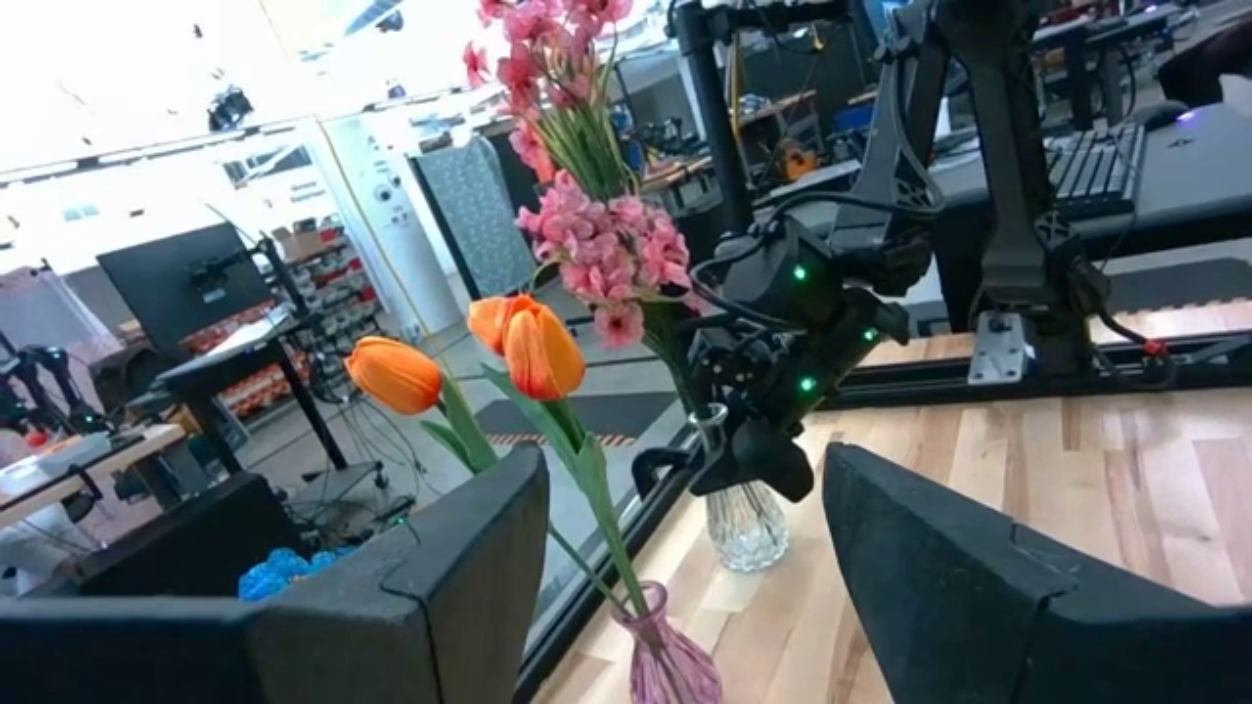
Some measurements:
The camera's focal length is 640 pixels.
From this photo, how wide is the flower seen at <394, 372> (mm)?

Measured across, the flower seen at <394, 372> comes to 29 mm.

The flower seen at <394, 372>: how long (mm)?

End to end, the flower seen at <394, 372> spans about 45 mm.

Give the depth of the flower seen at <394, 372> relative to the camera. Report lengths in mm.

The range from the camera to the flower seen at <394, 372> is 299 mm.

